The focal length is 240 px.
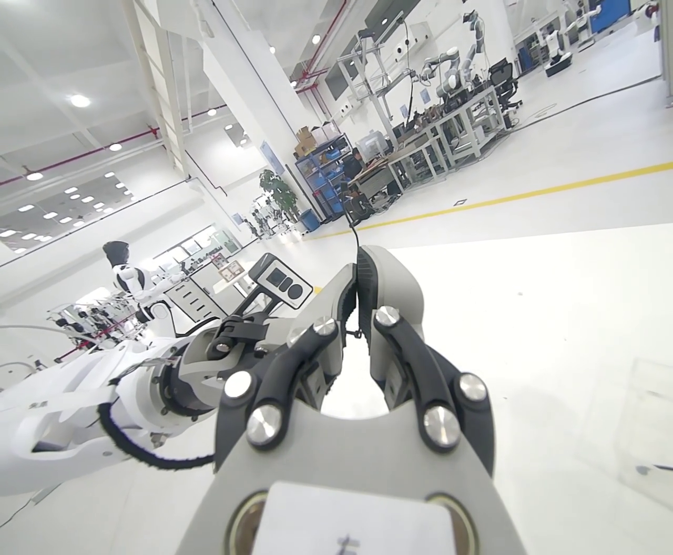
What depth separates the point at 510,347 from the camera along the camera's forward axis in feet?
1.071

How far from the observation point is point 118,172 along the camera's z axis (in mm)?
5915

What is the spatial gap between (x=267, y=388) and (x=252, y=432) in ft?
0.033

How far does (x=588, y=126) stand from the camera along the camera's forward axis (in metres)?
2.404

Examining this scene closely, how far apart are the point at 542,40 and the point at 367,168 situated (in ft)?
14.444

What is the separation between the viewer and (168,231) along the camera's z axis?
243.34 inches

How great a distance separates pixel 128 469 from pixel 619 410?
2770mm

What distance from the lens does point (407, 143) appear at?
158.63 inches

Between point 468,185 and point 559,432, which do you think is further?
point 468,185

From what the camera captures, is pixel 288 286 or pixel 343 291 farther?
pixel 288 286

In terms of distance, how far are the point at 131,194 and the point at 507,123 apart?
8509 millimetres

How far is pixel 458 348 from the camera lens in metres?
0.368

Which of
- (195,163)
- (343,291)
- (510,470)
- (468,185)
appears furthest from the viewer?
(195,163)

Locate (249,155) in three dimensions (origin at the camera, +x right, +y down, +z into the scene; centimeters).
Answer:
(-302.2, -293.6, 658.3)

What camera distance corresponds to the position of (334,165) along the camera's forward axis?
4.724 meters

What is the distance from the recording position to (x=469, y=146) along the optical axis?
360.2 centimetres

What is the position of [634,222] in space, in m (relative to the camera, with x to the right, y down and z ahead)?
(1.485, -0.200, 1.253)

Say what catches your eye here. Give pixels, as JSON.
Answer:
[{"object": "thin black zip tie", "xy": [352, 226]}]
